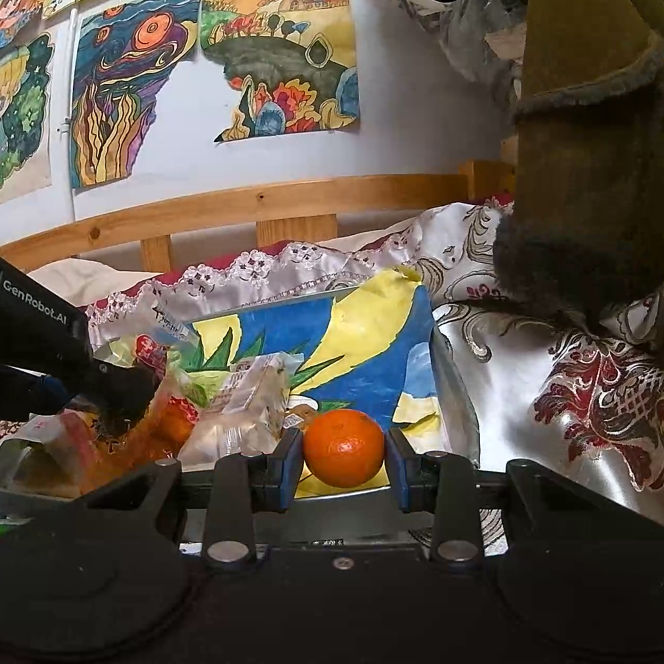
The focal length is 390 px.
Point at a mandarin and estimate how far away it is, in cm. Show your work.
Position in the image: (344, 446)
Edge pixels: (344, 408), (344, 489)
Apparent span = 489 - 408 = 81 px
Actual span ≈ 2.9 cm
Depth = focal length · actual span / apparent span = 390 · 2.9 / 81 = 14.0 cm
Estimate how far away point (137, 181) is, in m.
0.555
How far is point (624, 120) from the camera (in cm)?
15.4
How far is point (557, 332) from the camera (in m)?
0.250
